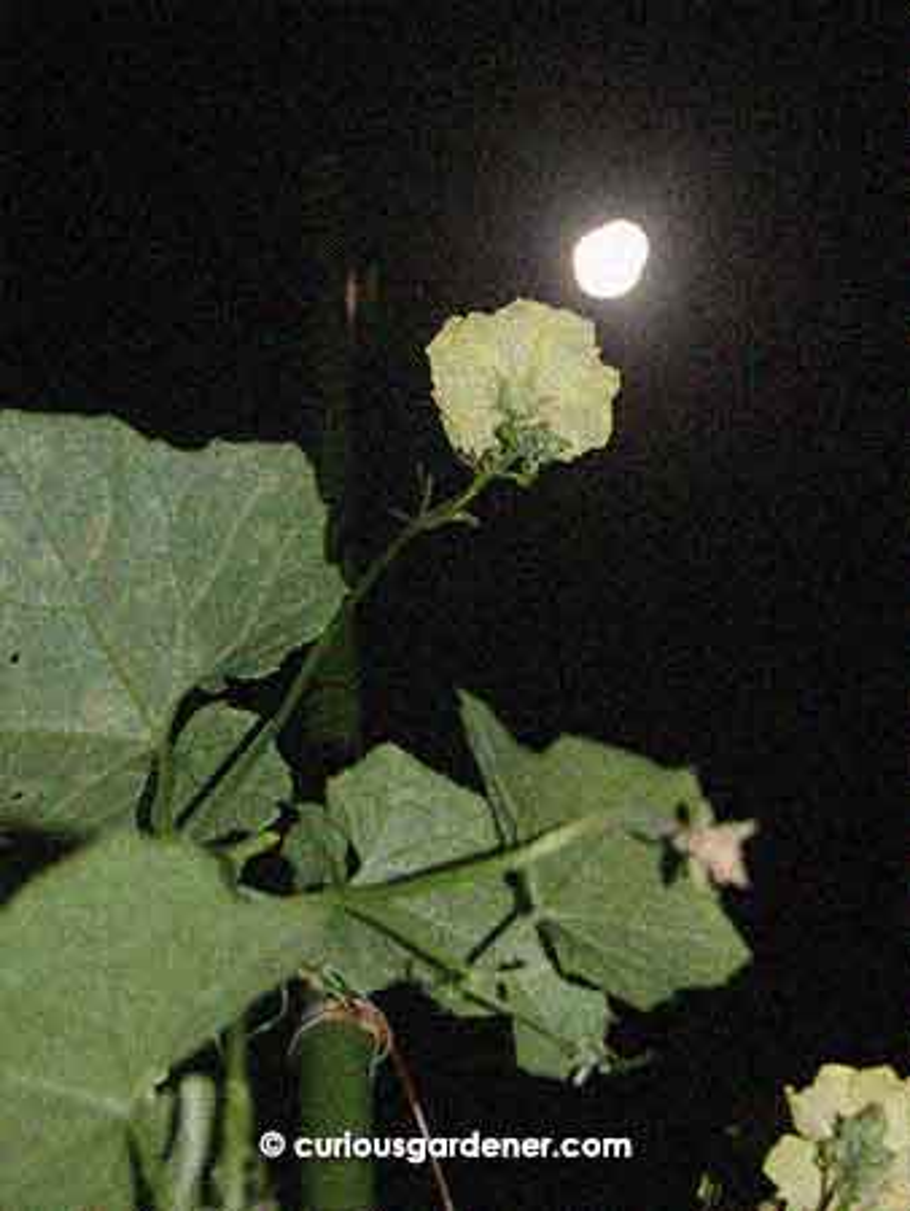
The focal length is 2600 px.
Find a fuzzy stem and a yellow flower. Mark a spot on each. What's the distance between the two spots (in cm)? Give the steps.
Fuzzy stem: pixel (324, 647), depth ≈ 92.6 cm
Yellow flower: pixel (523, 383), depth ≈ 105.3 cm
Offset across the image ≈ 12.9 cm
Depth offset = 105.3 − 92.6 = 12.7 cm
Distance = √(offset across the image² + depth offset²) = √(12.9² + 12.7²) = 18.1 cm
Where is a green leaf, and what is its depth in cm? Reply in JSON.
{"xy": [609, 870], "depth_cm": 94.2}
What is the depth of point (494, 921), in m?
1.012
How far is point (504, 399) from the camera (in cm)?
105.0
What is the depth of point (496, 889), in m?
1.011
